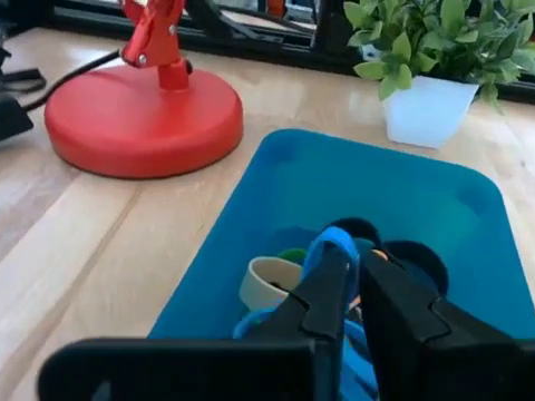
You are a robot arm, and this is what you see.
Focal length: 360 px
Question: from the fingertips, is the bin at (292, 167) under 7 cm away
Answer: no

